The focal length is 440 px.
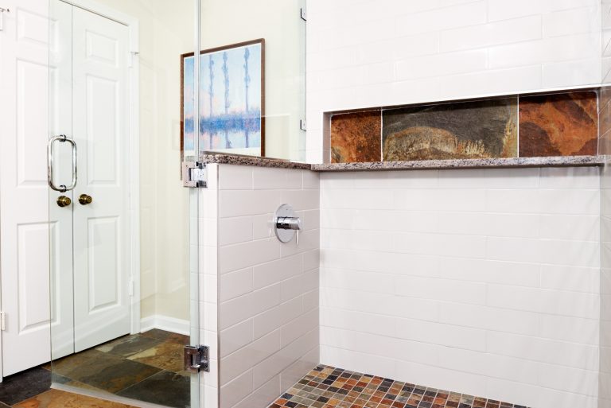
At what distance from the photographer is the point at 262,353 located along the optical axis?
1716mm

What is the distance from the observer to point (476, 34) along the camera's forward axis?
1749mm

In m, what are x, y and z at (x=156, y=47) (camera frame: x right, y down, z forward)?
(-0.51, -0.54, 1.51)

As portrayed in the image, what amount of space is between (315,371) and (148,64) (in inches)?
58.9

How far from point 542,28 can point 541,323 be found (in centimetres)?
111

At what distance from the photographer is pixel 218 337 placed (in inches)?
58.6

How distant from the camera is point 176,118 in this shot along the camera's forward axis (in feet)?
4.91

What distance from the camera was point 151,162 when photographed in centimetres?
156

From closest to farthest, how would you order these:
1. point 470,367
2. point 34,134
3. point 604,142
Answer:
point 604,142
point 470,367
point 34,134

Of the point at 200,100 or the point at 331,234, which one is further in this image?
the point at 331,234

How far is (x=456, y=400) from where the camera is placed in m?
1.76

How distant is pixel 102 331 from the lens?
1677 millimetres

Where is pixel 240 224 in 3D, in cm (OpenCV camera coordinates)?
(-23, 7, 158)

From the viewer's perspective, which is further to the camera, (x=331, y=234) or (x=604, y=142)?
(x=331, y=234)

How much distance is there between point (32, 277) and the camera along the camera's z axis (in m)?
2.16

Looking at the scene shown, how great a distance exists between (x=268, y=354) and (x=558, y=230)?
121cm

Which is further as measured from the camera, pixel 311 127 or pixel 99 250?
pixel 311 127

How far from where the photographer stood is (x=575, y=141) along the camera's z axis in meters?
1.63

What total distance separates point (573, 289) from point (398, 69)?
1107mm

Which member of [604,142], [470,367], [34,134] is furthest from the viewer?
[34,134]

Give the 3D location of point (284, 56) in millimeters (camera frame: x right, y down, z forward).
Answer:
(-94, -655, 1959)

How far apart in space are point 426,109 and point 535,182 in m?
0.53

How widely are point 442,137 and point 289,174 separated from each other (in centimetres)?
67
